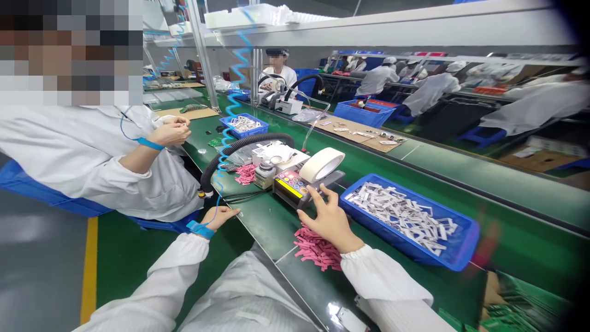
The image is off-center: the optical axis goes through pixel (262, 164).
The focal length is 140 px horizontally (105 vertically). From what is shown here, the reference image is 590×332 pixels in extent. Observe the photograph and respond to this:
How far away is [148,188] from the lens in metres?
0.594

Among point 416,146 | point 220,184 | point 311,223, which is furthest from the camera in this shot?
point 416,146

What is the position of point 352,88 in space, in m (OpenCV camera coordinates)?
(2.844, -3.178, 4.563)

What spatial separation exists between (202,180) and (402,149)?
990mm

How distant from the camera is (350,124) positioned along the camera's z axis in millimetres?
964

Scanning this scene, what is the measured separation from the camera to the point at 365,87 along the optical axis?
2988 mm

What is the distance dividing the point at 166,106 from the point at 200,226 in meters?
1.371

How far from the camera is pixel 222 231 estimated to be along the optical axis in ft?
3.347

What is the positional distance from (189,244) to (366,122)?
2296 mm

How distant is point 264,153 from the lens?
0.460m

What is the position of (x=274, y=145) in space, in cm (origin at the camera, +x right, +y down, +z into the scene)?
(3.9, -7.9, 48.0)

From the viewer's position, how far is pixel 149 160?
436 mm

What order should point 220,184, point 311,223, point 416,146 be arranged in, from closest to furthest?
1. point 311,223
2. point 220,184
3. point 416,146

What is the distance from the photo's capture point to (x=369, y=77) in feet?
9.577

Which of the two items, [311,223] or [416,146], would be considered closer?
[311,223]

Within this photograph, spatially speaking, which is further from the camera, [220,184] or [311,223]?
[220,184]

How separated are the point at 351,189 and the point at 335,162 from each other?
0.158 meters

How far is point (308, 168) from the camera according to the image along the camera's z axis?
0.984 feet

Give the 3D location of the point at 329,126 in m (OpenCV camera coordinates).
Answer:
(0.416, -0.314, 0.905)

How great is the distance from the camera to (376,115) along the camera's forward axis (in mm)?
1627

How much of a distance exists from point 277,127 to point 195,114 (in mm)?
664

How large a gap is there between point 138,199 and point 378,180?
0.914m

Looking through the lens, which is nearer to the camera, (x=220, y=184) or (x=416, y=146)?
(x=220, y=184)
